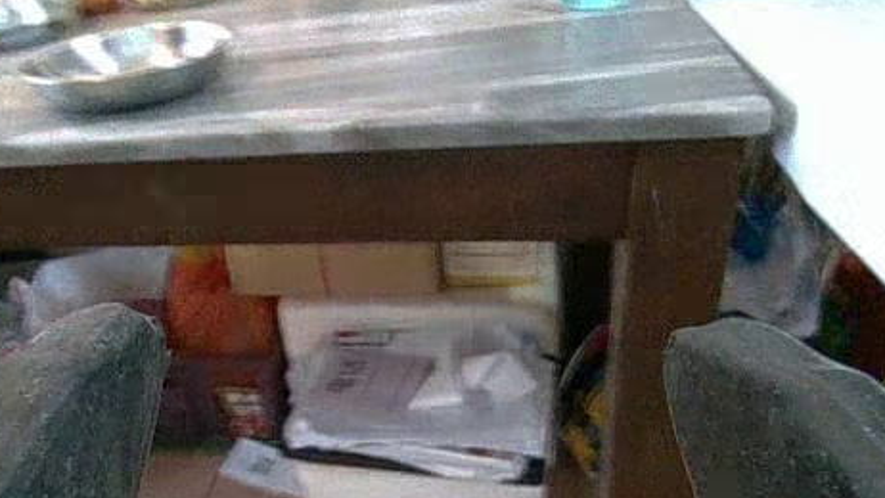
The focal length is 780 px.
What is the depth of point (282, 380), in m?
1.259
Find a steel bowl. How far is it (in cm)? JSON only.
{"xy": [142, 50], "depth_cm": 61.9}
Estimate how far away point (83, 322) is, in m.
0.090
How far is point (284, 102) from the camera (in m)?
0.514
